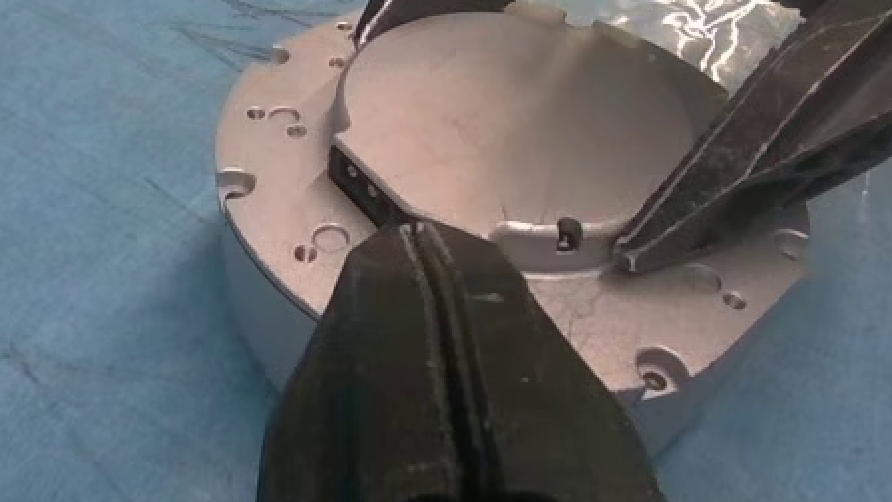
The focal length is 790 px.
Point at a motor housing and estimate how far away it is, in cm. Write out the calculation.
Position in the image: (287, 208)
Endpoints: (218, 162), (805, 263)
Size in the image = sqrt((805 - 218)^2 + (263 - 162)^2) = 596 px
Physical size ≈ 8.5 cm
Depth = focal length * physical size / size in the image = 790 * 8.5 / 596 = 11.3 cm
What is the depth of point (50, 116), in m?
0.173
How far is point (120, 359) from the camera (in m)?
0.133
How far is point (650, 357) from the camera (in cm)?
9.9
